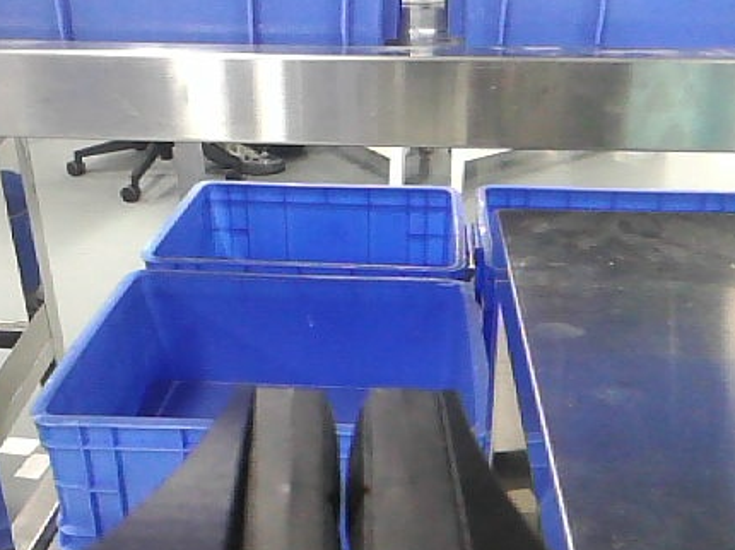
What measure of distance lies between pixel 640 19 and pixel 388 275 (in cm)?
54.7

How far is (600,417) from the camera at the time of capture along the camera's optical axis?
374 millimetres

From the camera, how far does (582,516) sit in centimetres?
31.9

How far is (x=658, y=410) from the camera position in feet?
1.245

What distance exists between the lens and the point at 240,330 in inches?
41.66

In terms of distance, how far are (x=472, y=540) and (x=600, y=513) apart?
10.09 inches

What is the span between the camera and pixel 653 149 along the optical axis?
55.2cm

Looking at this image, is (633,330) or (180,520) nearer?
(180,520)

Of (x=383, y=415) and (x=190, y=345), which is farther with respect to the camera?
(x=190, y=345)

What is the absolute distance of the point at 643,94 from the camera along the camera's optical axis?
21.08 inches

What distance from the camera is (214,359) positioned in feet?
3.507

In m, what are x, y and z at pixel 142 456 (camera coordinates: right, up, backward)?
(-0.201, -0.163, -0.750)

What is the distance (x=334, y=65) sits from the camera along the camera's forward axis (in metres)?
0.531

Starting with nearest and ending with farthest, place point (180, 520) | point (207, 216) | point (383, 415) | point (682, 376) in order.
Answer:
point (180, 520) → point (383, 415) → point (682, 376) → point (207, 216)

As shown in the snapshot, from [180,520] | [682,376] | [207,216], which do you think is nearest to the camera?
[180,520]

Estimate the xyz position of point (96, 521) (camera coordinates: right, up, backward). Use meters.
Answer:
(-0.249, -0.228, -0.774)

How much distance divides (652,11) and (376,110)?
0.660ft

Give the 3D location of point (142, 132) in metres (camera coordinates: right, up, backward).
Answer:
(-0.150, 0.095, -0.555)

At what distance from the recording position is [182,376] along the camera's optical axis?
1073 millimetres

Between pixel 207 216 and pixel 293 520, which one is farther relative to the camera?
pixel 207 216

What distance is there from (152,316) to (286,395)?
0.964m

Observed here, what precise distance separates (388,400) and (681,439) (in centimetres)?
28.7

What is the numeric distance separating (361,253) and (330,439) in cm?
132.8
